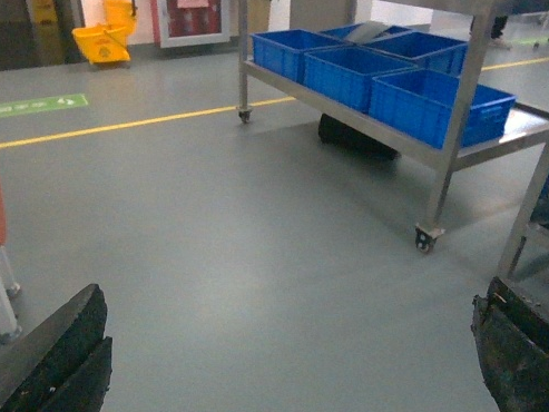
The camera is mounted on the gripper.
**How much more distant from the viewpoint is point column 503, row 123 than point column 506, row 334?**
Approximately 1.59 meters.

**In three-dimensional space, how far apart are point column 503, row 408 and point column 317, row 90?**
Close to 2.13 meters.

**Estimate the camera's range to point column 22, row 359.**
Maybe 0.08 meters.

